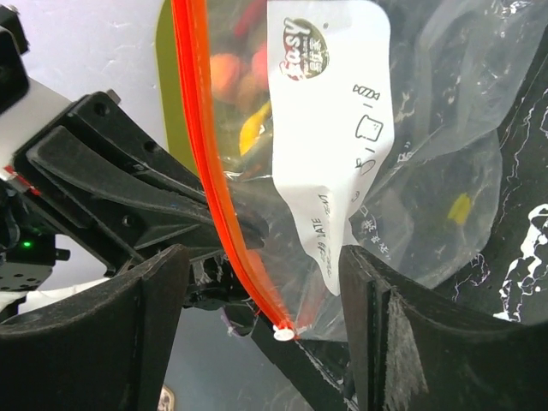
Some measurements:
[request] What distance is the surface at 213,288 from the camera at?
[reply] Somewhere near 49.5 cm.
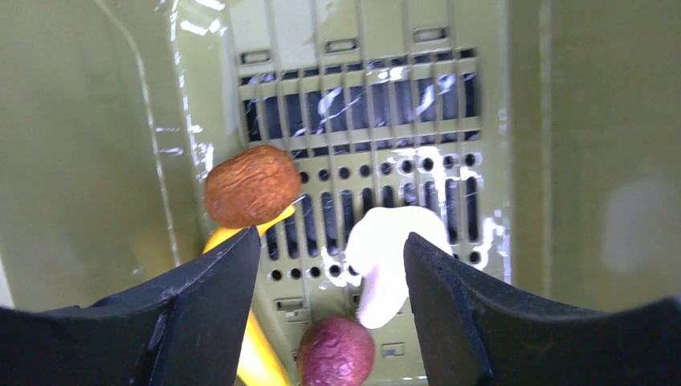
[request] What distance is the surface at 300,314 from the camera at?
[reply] Somewhere near 28.5 cm.
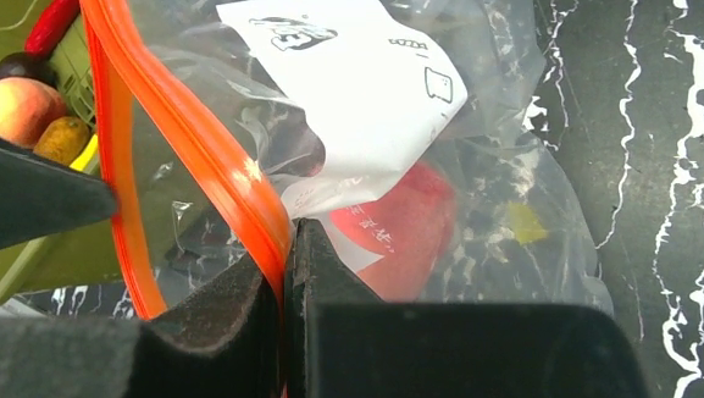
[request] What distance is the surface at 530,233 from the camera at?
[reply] Somewhere near 35.3 cm.
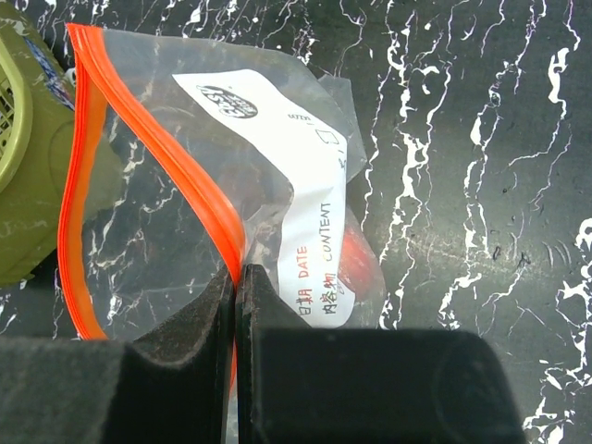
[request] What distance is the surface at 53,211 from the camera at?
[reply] Somewhere near 38.0 cm.
